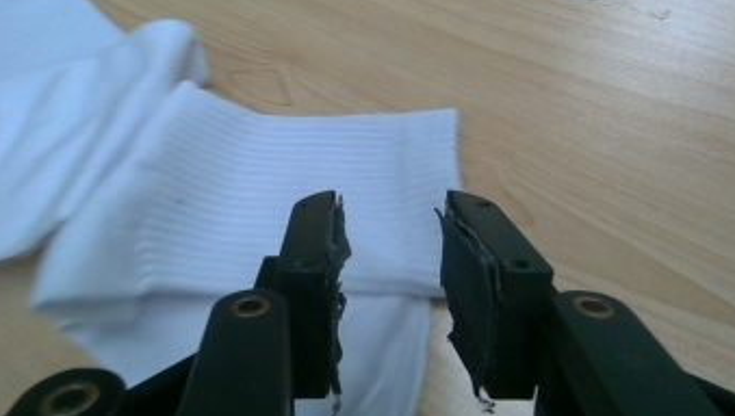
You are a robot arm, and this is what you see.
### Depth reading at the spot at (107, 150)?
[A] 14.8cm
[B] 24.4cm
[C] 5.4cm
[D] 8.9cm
A

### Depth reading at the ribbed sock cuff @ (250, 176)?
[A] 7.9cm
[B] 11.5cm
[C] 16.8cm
C

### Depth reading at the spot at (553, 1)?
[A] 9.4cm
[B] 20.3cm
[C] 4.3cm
B

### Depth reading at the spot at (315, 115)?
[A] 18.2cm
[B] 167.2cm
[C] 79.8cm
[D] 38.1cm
A

